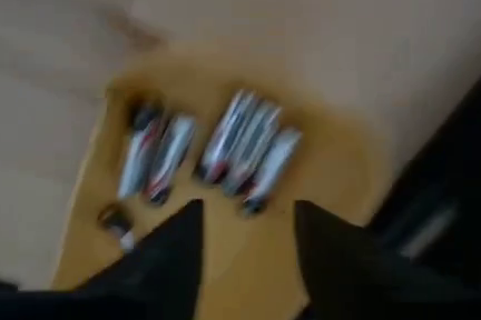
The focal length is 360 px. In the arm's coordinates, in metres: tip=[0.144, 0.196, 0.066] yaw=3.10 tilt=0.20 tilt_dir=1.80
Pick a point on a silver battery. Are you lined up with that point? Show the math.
Silver battery: at (262, 128)
Where the gripper would land: (231, 106)
Offset right in the picture ≈ 0.014 m
Offset up in the picture ≈ -0.009 m
Picture right, in the arm's axes = (cos(yaw), sin(yaw)) = (cos(3.10), sin(3.10)) = (-0.999, 0.042)
Picture up, in the arm's axes = (-sin(yaw), cos(yaw)) = (-0.042, -0.999)
Move = offset right × picture right + offset up × picture up = 0.014 × (-0.999, 0.042) + (-0.009) × (-0.042, -0.999) = (-0.014, 0.010) m
Target = tip + move = (0.144, 0.196) + (-0.014, 0.010) = (0.130, 0.206) m
Distance to move = √((-0.014)² + 0.010²) = 0.017 m
Lined up (within 0.02 m)? 0.017 < 0.02, so yes
